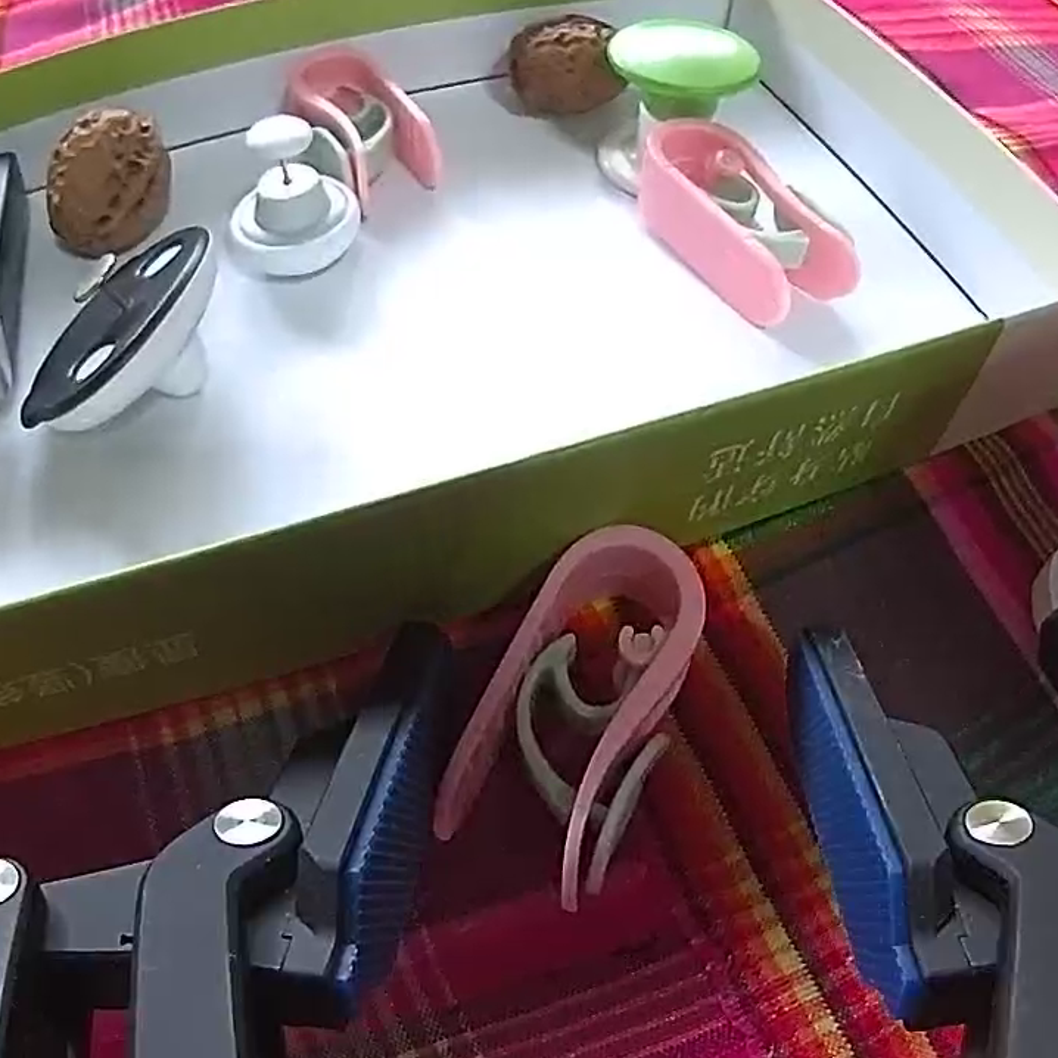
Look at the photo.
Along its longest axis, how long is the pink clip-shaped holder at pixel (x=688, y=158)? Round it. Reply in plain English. Estimated 2 inches.
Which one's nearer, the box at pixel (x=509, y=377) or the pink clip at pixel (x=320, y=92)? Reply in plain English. Closer: the box
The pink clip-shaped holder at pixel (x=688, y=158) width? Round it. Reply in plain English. My estimate is 1 inch.
